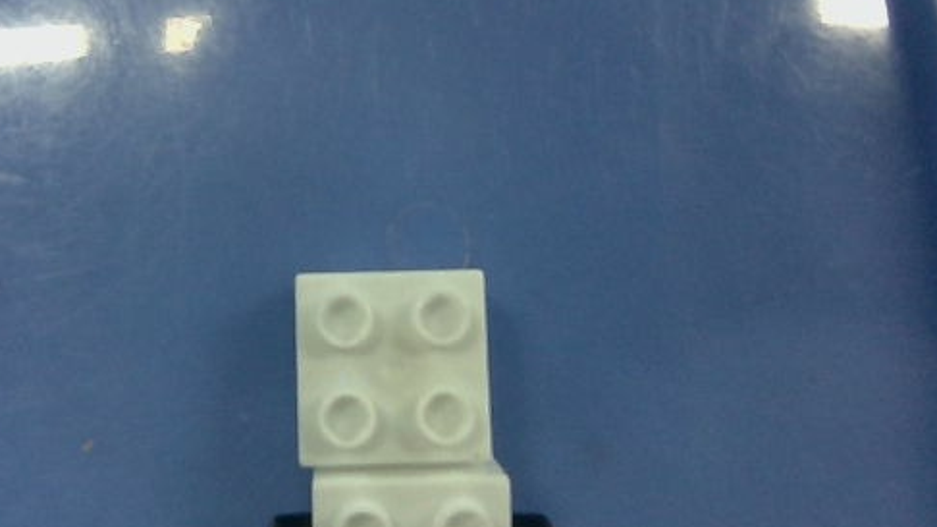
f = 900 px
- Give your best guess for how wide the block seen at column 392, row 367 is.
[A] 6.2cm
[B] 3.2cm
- [B] 3.2cm
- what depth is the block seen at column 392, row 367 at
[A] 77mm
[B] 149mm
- [B] 149mm
